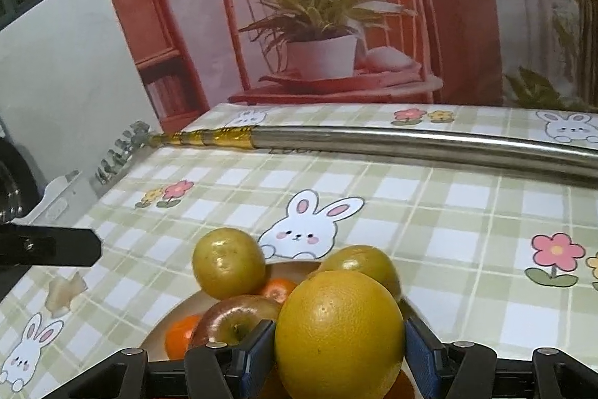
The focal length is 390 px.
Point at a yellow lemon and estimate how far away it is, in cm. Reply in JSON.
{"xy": [339, 336], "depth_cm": 11.1}
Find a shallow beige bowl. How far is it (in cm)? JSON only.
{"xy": [154, 348], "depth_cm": 23.1}
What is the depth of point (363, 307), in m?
0.117
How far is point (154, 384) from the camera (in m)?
0.082
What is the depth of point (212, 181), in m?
0.446
